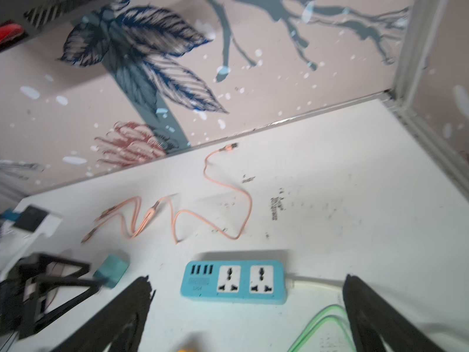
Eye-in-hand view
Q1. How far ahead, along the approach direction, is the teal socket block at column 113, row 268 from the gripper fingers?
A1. 192 millimeters

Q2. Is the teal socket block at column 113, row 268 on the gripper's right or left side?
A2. left

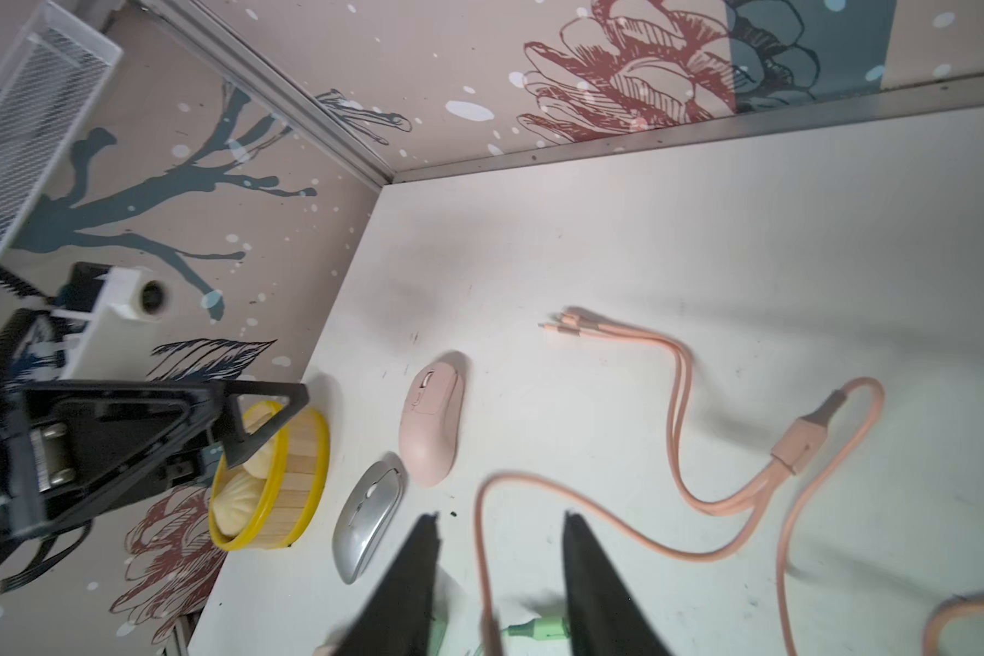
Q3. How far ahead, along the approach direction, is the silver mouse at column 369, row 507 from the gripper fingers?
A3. 187 millimeters

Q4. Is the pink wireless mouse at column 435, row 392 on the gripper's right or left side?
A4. left

